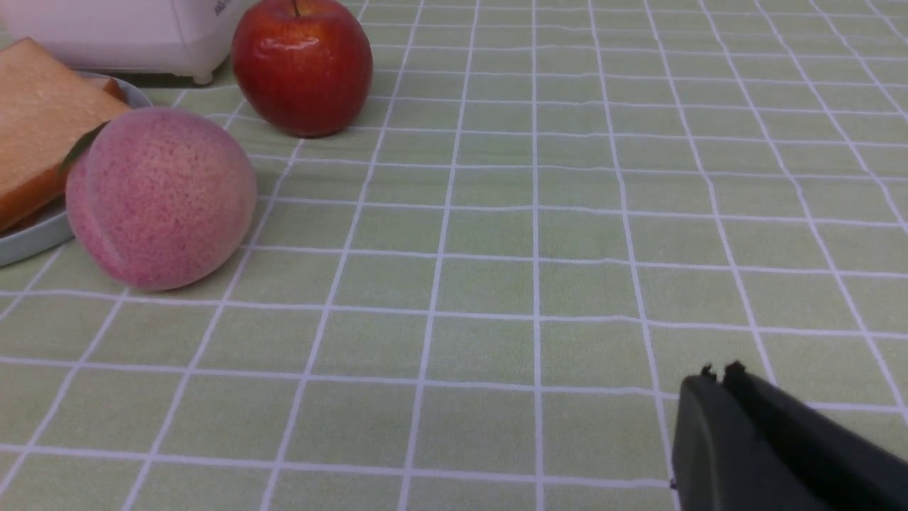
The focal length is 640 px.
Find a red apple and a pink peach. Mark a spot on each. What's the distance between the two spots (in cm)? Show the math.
Red apple: at (302, 64), depth ~ 35.2 cm
Pink peach: at (162, 198), depth ~ 26.2 cm
Offset across the image ~ 8.9 cm
Depth offset = 35.2 - 26.2 = 9.0 cm
Distance = sqrt(offset across the image**2 + depth offset**2) = sqrt(8.9**2 + 9.0**2) = 12.7 cm
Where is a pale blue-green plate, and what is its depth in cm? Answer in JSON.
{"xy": [31, 237], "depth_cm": 30.8}
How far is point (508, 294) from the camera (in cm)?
30.1
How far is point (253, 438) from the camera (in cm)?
24.6
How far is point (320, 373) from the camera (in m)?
0.268
